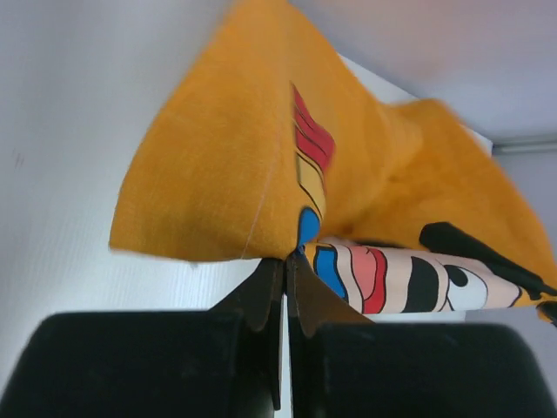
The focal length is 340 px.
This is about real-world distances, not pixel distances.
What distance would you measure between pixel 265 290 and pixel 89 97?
33.7 cm

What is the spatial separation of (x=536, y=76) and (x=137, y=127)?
0.519 m

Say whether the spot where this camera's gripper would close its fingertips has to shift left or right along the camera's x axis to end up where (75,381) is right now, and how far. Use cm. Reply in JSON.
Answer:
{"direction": "left", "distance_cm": 2.0}

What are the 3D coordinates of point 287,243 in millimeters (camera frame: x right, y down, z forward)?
(2, 13, 131)

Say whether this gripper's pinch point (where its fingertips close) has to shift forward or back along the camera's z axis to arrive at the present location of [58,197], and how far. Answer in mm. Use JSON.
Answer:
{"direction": "forward", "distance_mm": 179}

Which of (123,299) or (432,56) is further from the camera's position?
(432,56)

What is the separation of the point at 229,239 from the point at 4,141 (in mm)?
297

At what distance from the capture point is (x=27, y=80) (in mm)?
309

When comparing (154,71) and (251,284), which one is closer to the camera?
(251,284)

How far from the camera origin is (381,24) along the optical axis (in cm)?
41.4

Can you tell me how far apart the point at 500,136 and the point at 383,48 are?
0.410m

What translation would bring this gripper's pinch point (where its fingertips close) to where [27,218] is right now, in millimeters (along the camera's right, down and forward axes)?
(-241, -11, 167)

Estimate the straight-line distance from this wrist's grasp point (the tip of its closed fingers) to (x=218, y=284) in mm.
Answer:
298

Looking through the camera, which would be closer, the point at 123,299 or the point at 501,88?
the point at 123,299

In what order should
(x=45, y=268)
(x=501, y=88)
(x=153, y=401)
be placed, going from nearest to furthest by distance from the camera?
(x=153, y=401) < (x=45, y=268) < (x=501, y=88)

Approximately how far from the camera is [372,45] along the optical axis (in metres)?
0.465

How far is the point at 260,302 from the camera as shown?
84 mm

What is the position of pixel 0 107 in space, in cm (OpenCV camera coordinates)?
(-25.3, -9.1, 30.1)

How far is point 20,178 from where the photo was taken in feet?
1.021

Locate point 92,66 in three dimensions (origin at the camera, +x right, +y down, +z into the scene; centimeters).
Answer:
(-19.0, -14.3, 33.6)

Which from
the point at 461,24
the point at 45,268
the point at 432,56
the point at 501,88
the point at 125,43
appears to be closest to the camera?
the point at 45,268

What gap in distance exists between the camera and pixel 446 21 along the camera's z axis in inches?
15.10

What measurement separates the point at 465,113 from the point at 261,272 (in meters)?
0.659

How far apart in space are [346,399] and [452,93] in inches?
24.93

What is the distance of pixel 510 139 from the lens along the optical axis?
716 millimetres

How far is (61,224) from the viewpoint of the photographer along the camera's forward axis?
0.331 meters

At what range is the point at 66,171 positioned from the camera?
1.083ft
